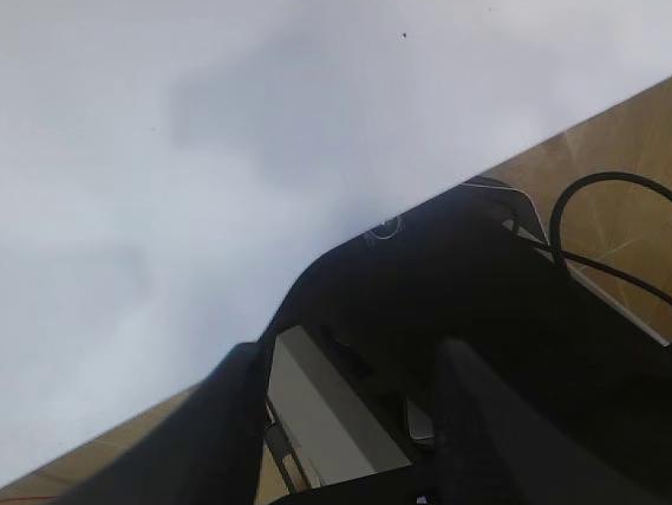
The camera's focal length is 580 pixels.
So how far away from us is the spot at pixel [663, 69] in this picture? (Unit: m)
The spot at pixel [663, 69] is at a depth of 0.272m.
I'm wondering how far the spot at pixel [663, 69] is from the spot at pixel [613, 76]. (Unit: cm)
In the real scene, the spot at pixel [613, 76] and the spot at pixel [663, 69] are separated by 2.7cm, point to point.
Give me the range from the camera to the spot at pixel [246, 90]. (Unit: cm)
The spot at pixel [246, 90] appears at a camera distance of 23.2cm.
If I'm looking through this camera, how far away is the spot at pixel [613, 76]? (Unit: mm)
In camera coordinates, the spot at pixel [613, 76] has a depth of 266mm.
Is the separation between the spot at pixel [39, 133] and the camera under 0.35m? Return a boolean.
true
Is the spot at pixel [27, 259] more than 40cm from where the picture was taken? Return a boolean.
false
